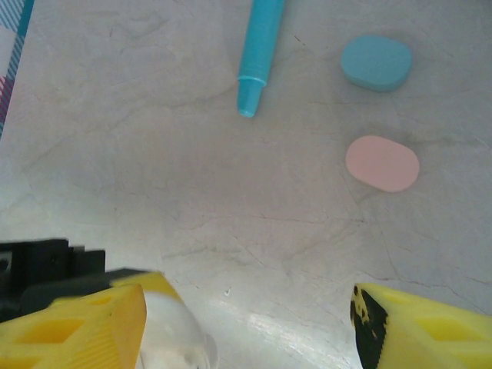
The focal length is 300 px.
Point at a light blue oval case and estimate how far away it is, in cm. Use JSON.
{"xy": [377, 61], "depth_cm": 26.3}
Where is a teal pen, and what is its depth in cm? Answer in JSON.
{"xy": [265, 17], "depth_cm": 30.5}
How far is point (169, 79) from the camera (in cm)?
39.0
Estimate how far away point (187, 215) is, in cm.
36.0
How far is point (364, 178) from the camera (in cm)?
26.0
